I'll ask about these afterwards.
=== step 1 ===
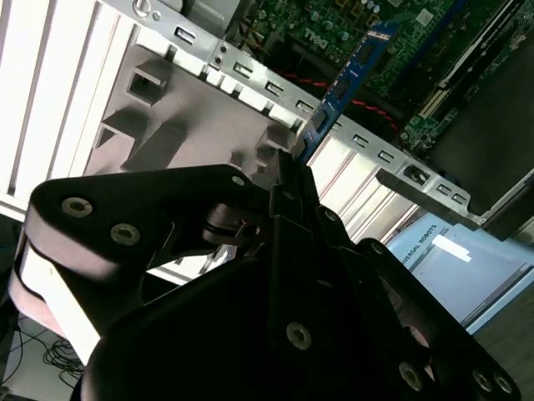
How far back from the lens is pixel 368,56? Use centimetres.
14.0cm
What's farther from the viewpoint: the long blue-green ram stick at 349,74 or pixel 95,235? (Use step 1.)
The long blue-green ram stick at 349,74
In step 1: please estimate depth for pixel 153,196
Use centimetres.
8.8cm
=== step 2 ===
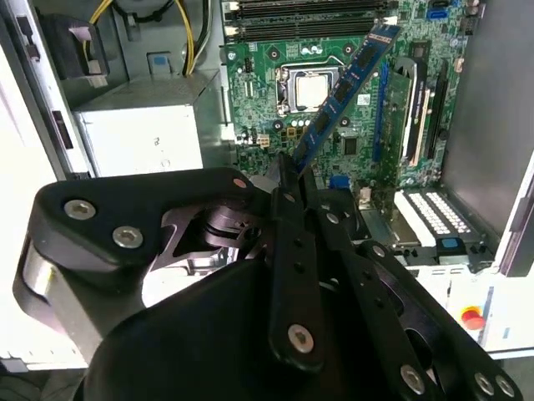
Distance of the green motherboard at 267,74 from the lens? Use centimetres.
34.3cm
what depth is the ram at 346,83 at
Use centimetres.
15.1cm
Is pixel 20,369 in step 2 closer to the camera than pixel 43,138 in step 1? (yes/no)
No
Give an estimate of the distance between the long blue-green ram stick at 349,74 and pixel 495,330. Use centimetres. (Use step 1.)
222.0cm
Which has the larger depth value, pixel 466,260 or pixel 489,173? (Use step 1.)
Pixel 466,260
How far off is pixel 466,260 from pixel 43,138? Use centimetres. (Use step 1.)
57.4cm
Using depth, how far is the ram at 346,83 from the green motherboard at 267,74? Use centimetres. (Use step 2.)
21.0cm
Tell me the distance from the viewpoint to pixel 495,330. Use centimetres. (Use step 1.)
181.3cm
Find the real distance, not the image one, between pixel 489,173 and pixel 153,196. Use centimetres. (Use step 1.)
29.6cm
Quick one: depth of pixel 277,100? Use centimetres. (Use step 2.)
35.3cm
